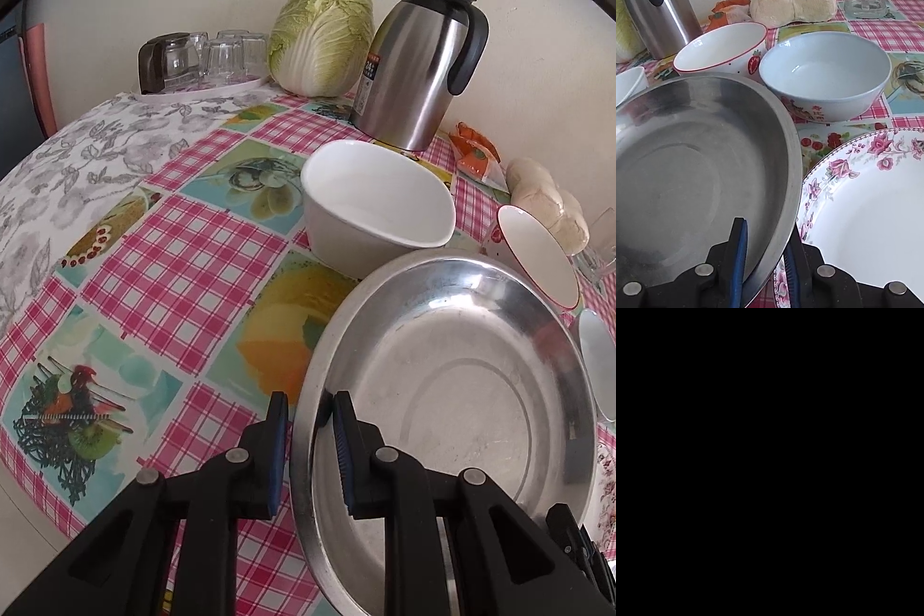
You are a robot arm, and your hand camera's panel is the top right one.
How far does the spot at (898, 229) lie from the point of view of this shot? Reply in plain English.
Maybe 136mm.
depth from camera for the steel jug located at (657, 4)
Reply in plain English.
Depth: 308mm.
Is the larger pale blue bowl located at (825, 77) nearer the camera than the spot at (694, 161), or is it the reverse? Reply in plain English.
Going with the spot at (694, 161).
Find the distance between the spot at (620, 30) and the camera. Reply in plain English.
About 405mm from the camera.
30mm — is the spot at (809, 283) closer than that to the camera? Write 1 for yes and 0 for no.
0
What's the z-distance of the spot at (726, 196) from the camera? Reply in plain English.
Roughly 158mm.
What's the z-distance of the spot at (766, 164) from the camera? Reply in plain English.
It's about 159mm away.
